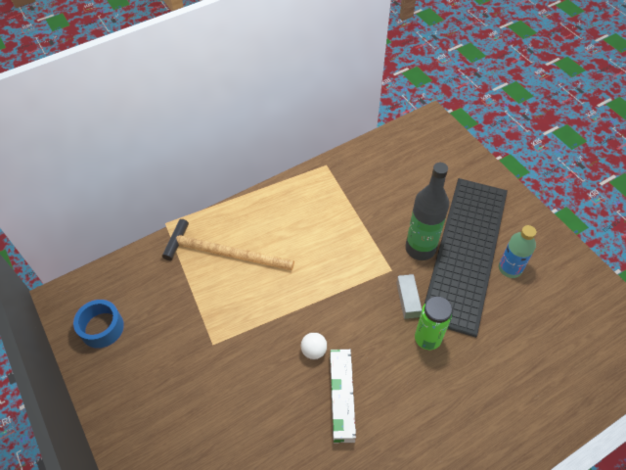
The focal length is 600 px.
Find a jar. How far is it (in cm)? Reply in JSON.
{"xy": [433, 322], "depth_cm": 121.9}
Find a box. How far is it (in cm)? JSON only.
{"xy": [342, 397], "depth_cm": 123.4}
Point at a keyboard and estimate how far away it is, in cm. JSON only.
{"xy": [468, 253], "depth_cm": 144.7}
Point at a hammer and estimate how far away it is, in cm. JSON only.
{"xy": [219, 249], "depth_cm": 145.3}
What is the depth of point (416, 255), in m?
1.443
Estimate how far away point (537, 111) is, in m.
2.841
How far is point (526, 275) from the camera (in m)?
1.430
